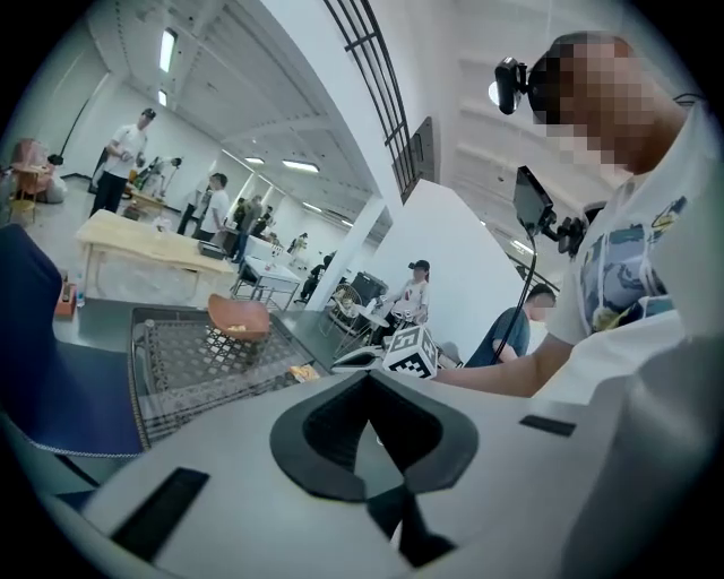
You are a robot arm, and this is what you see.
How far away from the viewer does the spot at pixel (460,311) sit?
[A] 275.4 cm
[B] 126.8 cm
[A] 275.4 cm
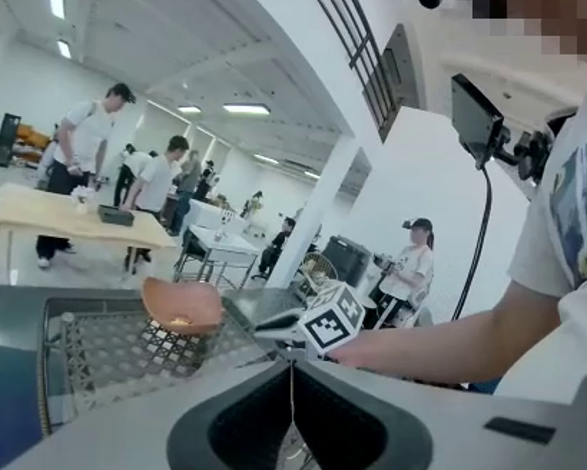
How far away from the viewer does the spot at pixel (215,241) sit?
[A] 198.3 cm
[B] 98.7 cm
[A] 198.3 cm
